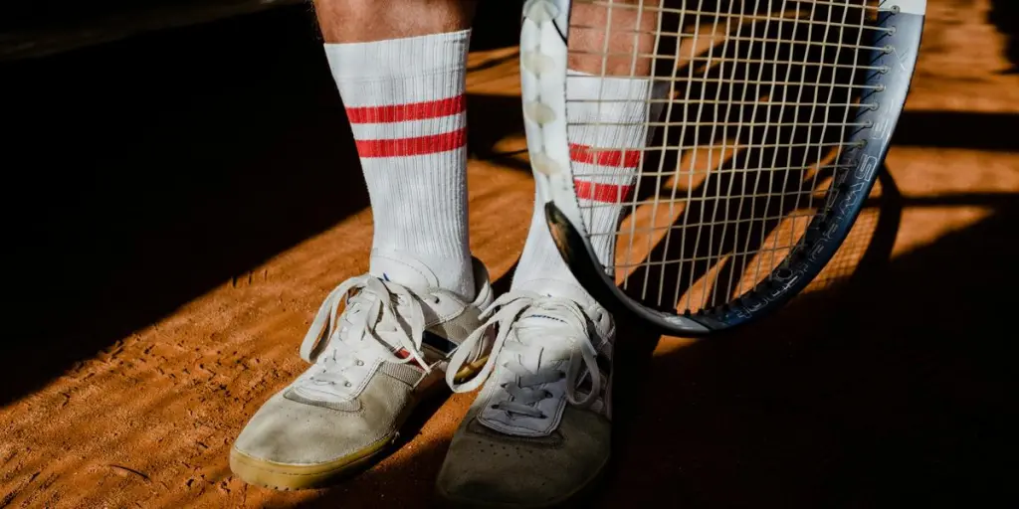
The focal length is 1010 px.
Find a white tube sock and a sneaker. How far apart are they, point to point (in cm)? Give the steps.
White tube sock: pixel (413, 145), depth ≈ 82.2 cm
Sneaker: pixel (361, 376), depth ≈ 82.2 cm
Offset in the image plane ≈ 19.1 cm
Depth offset = 82.2 − 82.2 = 0.0 cm
Straight-line distance = √(offset in the image plane² + depth offset²) = √(19.1² + 0.0²) = 19.1 cm
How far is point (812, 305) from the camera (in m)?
1.011
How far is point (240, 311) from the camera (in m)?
1.048
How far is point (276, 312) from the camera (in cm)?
104.3
